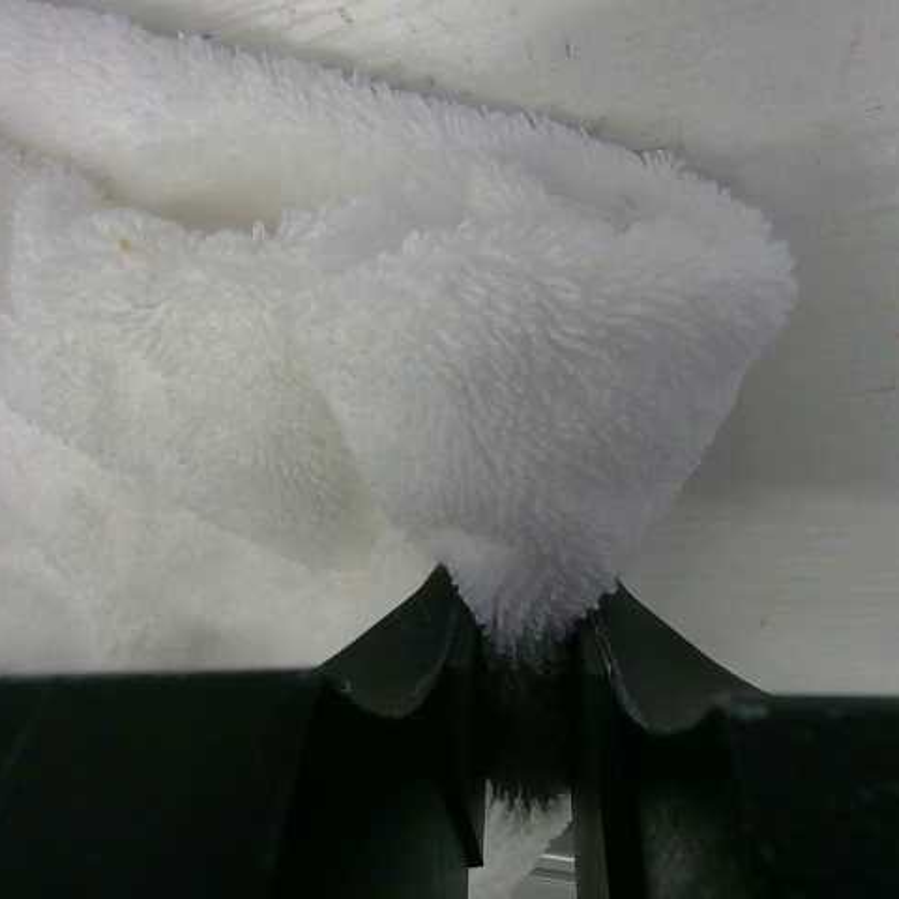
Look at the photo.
Q: How far is the white towel located at (285, 332) from where the fingertips are?
A: 6.2 cm
